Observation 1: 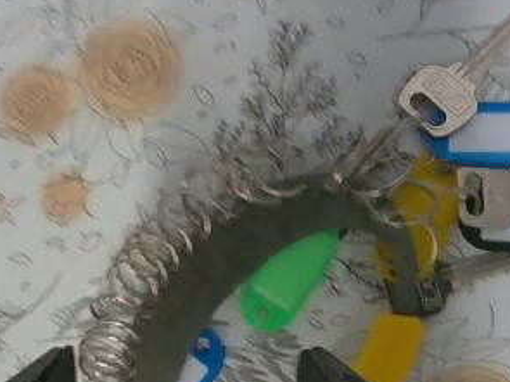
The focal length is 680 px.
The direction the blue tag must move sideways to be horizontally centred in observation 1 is left.
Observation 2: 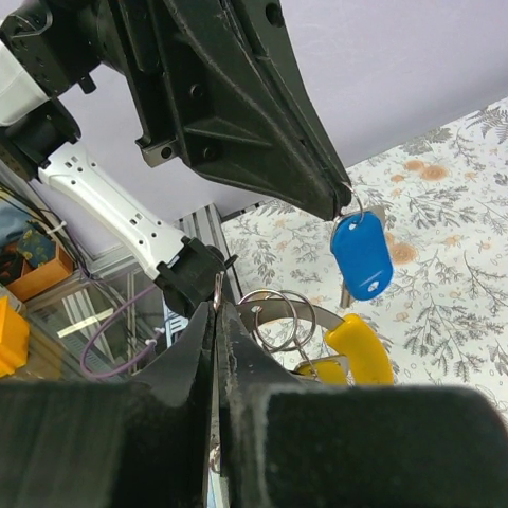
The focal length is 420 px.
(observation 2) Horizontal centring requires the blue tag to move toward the left.
